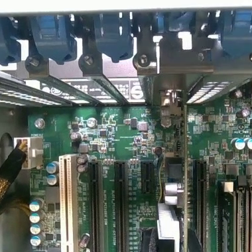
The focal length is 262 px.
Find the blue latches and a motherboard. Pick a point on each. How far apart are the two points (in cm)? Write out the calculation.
Blue latches: pixel (112, 34), depth ≈ 8.2 cm
Motherboard: pixel (115, 136), depth ≈ 20.8 cm
Gap in the image plane ≈ 3.4 cm
Depth gap = 20.8 - 8.2 = 12.6 cm
Distance = √(gap in the image plane² + depth gap²) = √(3.4² + 12.6²) = 13.1 cm
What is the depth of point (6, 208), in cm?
17.6
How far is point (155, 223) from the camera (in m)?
0.210
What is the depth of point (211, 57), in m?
0.095
